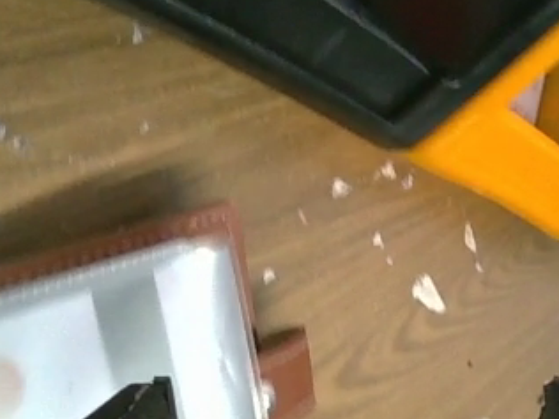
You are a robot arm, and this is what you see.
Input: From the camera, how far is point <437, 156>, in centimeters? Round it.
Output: 20 cm.
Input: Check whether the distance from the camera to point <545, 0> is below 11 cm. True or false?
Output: False.
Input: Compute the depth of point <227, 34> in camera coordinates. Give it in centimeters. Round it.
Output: 14 cm.
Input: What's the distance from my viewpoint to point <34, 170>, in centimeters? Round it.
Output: 15 cm.
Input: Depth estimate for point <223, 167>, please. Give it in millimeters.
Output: 185 mm.
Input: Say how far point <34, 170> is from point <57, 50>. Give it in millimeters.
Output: 26 mm.
